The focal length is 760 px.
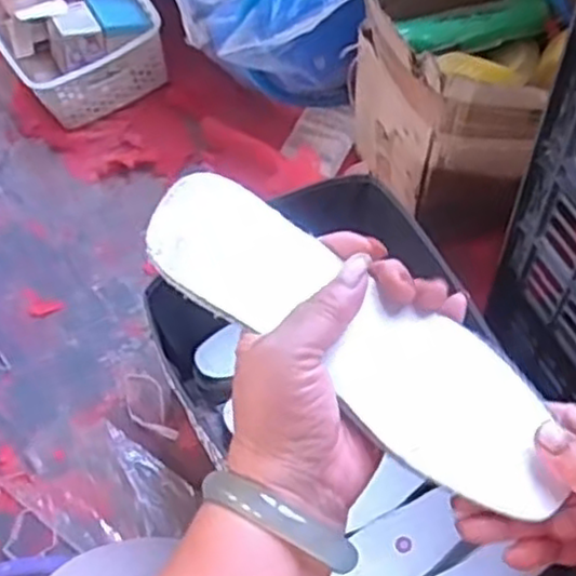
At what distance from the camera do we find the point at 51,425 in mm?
886

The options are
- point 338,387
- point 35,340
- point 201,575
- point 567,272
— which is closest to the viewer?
point 201,575

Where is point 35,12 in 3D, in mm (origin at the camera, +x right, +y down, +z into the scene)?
(-322, -348, 1102)

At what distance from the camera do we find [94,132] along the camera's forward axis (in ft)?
3.67

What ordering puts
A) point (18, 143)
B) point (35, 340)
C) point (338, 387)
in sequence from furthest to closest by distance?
point (18, 143) → point (35, 340) → point (338, 387)

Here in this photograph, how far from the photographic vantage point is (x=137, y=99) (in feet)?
3.72

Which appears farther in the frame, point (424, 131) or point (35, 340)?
point (35, 340)

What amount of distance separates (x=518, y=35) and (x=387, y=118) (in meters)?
0.18

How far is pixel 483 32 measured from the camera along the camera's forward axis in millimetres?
888

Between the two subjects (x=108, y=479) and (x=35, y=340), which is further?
(x=35, y=340)

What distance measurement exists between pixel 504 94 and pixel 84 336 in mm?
552

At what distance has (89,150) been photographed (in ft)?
3.62

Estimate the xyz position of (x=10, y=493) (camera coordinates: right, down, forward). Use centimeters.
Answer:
(-30.7, 23.0, 85.5)

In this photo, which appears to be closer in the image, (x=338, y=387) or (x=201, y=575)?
(x=201, y=575)

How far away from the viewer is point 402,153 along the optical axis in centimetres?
88.5

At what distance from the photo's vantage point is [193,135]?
112.0 cm

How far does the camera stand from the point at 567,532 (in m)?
0.33

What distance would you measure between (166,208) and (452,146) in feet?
1.68

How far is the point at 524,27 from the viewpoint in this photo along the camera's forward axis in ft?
2.96

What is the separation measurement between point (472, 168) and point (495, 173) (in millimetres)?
25

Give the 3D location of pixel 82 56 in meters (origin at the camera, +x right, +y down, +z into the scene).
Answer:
(-0.263, -0.294, 1.097)

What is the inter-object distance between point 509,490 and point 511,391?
0.05m

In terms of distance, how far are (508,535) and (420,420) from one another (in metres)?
0.07
